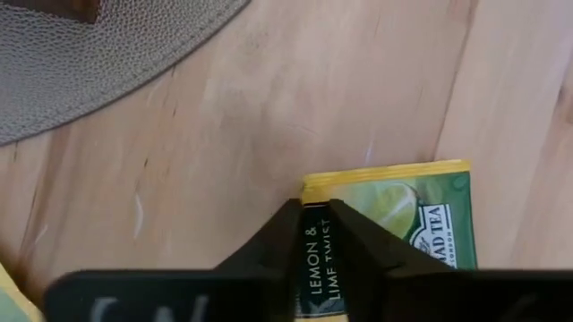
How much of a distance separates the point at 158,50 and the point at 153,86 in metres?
0.011

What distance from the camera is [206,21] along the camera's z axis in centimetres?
9.4

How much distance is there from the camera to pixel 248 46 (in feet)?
0.315

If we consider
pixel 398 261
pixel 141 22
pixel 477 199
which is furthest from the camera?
pixel 477 199

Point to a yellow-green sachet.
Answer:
[385,223]

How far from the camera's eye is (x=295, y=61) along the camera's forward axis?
0.322 feet

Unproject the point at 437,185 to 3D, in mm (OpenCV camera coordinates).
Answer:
(53, 8, 103)

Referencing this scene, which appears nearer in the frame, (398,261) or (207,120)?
(398,261)

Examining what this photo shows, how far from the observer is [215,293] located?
0.035 meters

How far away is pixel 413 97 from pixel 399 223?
4.5 cm

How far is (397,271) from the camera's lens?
0.187 feet

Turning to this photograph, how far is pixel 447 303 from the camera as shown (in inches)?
1.53

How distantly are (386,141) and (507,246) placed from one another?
67 mm

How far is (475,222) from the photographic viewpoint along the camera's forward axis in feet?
0.368

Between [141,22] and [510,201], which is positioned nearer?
[141,22]

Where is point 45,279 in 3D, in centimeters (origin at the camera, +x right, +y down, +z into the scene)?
(-8.0, 3.8, 9.4)

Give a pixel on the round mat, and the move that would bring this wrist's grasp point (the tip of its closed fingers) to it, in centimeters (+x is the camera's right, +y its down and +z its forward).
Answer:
(106, 62), offset (-6.8, -5.1, -1.9)

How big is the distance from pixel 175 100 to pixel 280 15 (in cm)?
4.5

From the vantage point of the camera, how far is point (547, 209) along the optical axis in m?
0.116
